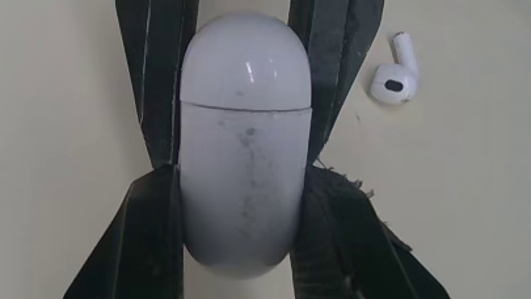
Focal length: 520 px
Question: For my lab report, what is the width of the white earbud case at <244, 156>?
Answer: Roughly 2.0 centimetres

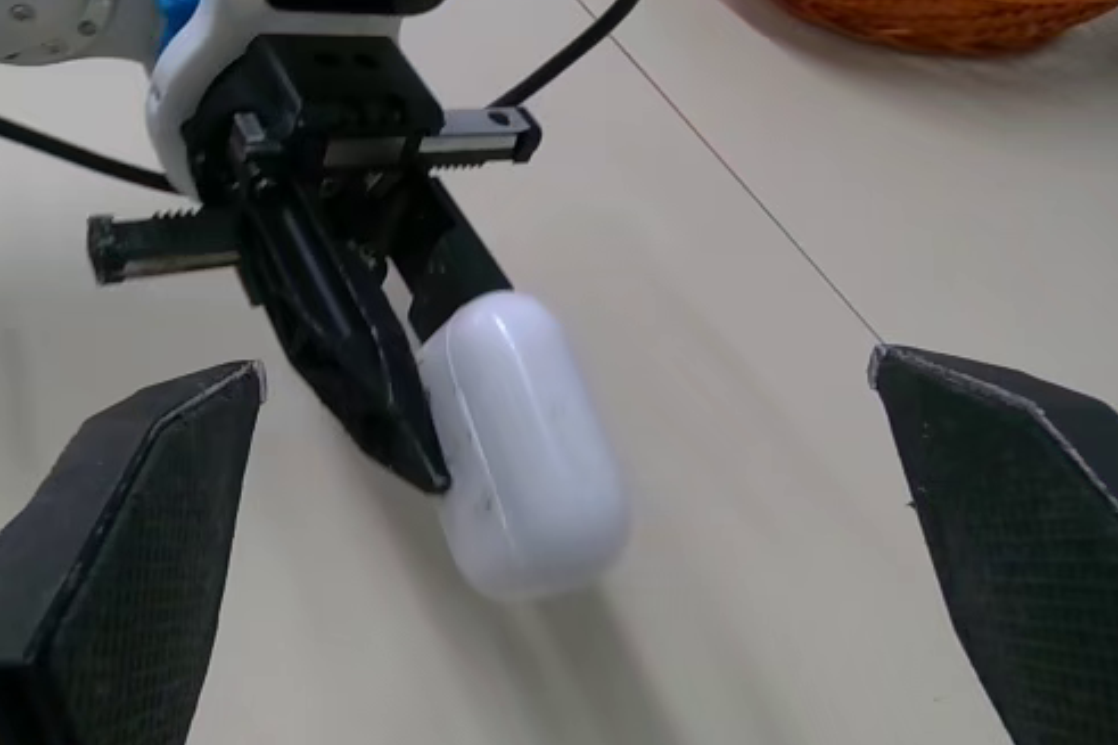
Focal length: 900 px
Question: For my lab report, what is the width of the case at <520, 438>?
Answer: Roughly 2.7 centimetres

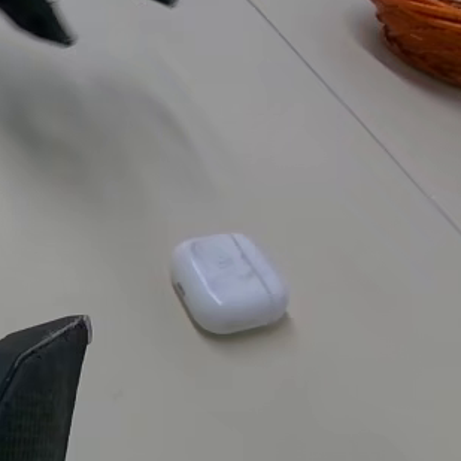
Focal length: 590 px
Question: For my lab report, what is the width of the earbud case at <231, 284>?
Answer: Roughly 4.4 centimetres

